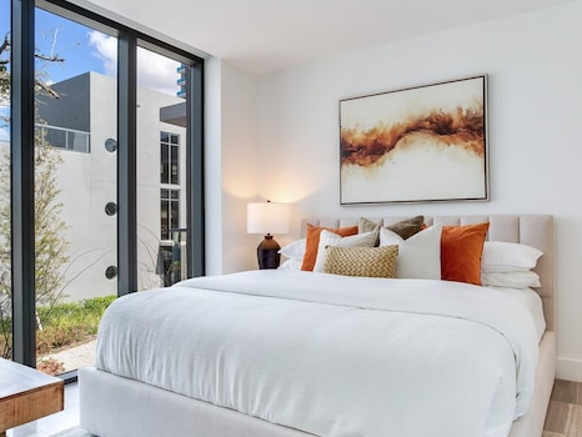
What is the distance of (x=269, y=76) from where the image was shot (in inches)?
169

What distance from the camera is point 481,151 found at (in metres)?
3.10

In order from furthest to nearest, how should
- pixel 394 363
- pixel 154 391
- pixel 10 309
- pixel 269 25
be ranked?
pixel 269 25, pixel 10 309, pixel 154 391, pixel 394 363

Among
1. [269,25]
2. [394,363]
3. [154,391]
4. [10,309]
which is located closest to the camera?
[394,363]

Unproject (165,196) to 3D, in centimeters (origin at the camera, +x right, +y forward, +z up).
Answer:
(-104, 370, 18)

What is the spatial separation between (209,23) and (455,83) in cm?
186

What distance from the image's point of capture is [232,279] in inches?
100

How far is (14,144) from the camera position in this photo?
277cm

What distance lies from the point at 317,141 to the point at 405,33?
44.8 inches

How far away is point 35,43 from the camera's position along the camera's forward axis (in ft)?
9.50

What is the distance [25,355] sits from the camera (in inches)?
107

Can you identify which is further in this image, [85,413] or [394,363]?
[85,413]

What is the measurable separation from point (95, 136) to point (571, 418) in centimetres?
346

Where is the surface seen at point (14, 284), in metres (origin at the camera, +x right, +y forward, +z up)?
(-1.68, 2.74, -0.40)

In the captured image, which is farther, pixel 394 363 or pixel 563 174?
pixel 563 174

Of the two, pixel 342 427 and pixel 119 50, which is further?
pixel 119 50

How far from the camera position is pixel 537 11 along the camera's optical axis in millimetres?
2954

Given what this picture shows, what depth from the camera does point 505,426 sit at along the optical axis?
122 cm

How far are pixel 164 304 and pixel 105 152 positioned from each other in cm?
173

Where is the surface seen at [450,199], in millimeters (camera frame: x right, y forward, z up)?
(1199, 3223, 143)

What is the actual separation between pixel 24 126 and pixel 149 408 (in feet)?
6.43

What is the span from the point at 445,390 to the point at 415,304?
56 cm

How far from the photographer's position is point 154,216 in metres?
3.58
